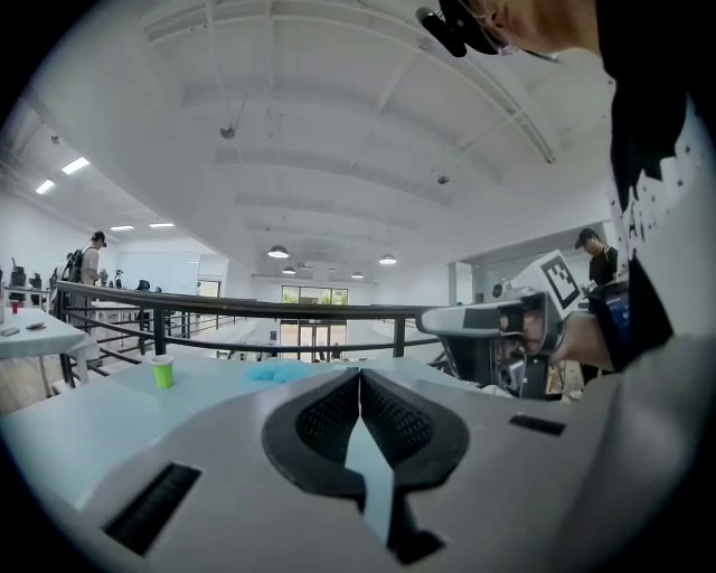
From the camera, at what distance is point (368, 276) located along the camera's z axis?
22.451ft

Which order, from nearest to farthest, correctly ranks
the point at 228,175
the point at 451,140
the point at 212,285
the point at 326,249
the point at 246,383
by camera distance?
the point at 246,383 → the point at 451,140 → the point at 228,175 → the point at 212,285 → the point at 326,249

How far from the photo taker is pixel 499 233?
2.939m

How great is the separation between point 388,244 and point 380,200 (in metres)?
2.251

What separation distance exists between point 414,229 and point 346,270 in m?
2.975

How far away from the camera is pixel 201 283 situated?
411.8cm

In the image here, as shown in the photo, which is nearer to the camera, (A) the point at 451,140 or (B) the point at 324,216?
(A) the point at 451,140

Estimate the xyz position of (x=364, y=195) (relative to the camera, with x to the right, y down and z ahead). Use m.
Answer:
(0.161, -2.309, 3.986)

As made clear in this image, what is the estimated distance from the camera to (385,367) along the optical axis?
0.749 m

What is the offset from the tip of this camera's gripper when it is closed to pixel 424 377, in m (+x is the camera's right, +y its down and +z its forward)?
(0.261, 0.315, 0.501)

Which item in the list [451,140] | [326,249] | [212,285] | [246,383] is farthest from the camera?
[326,249]

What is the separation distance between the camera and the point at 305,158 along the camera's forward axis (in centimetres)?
283.6

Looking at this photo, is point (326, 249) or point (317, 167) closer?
point (317, 167)

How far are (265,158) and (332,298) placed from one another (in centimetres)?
500.8

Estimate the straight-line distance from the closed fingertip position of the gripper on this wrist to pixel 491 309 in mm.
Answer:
126

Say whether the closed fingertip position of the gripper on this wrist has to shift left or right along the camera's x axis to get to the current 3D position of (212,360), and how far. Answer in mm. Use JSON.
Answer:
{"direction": "left", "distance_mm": 652}

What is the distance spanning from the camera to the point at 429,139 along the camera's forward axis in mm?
2170

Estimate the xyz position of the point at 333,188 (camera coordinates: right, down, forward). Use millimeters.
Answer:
(-576, -2373, 3755)

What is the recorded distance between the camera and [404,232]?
18.273 ft

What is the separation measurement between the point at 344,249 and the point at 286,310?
5.774m

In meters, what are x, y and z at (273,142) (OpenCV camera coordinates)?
(-1.514, -2.594, 2.323)

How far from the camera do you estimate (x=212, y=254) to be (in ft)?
14.065

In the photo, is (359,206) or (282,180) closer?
(282,180)

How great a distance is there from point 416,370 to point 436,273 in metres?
4.725

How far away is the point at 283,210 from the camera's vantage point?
436.2 cm

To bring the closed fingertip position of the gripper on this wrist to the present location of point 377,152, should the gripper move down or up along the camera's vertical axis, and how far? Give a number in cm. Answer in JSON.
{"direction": "up", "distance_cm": 256.9}

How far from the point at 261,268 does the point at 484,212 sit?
7.448 m
